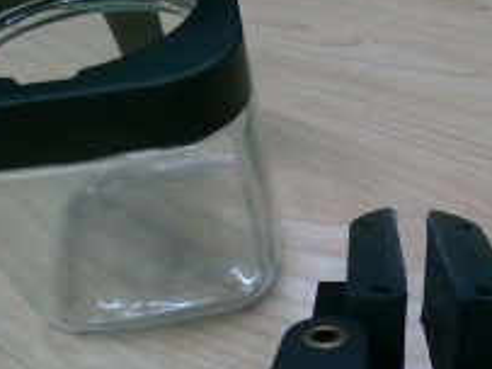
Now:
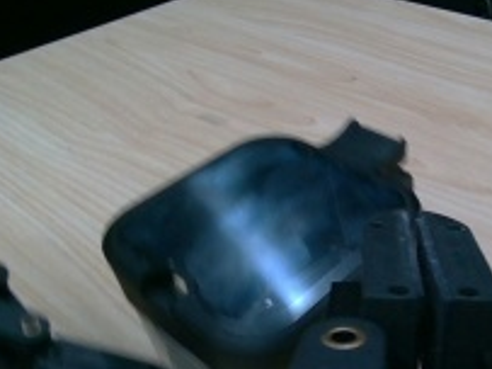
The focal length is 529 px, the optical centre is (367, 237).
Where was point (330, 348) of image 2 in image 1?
on the gripper
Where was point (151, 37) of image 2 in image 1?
out of view
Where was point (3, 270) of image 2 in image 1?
moved
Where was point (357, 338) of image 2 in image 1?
on the gripper
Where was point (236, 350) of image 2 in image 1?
moved
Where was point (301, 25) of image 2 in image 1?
out of view
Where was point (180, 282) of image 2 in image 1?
moved
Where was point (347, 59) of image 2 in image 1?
out of view
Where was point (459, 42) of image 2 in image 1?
out of view
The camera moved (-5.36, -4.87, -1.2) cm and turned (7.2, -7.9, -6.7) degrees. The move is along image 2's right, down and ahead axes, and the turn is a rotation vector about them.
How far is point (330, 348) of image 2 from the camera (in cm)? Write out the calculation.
Match in image 1: it moves with the camera, so can't triangulate
Depth ≈ 7.0 cm
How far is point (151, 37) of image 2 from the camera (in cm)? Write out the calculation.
Match in image 1: out of view, so can't triangulate
Depth ≈ 47.0 cm
